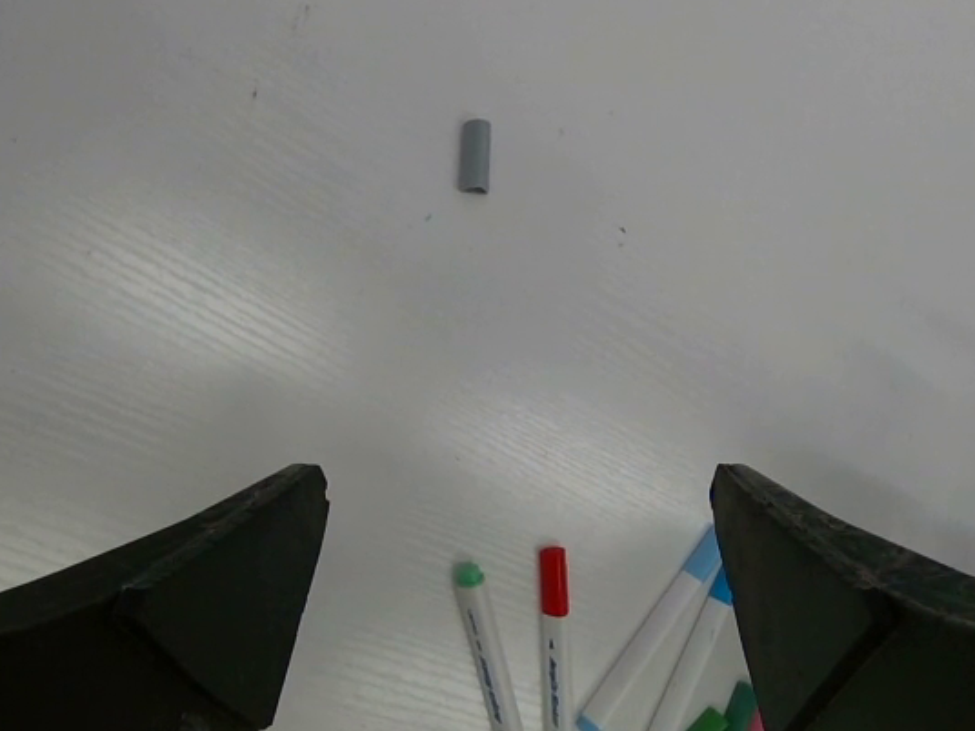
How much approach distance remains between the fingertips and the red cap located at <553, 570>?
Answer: 0.063 metres
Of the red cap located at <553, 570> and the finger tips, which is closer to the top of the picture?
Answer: The finger tips
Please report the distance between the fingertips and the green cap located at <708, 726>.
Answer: 0.277 metres
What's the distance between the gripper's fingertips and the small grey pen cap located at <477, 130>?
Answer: 0.209 metres
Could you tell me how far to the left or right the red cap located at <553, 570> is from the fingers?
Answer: Right 0.010 metres
